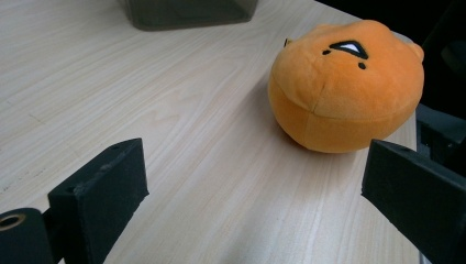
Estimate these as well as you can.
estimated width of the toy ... 11.8 cm
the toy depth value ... 16.4 cm
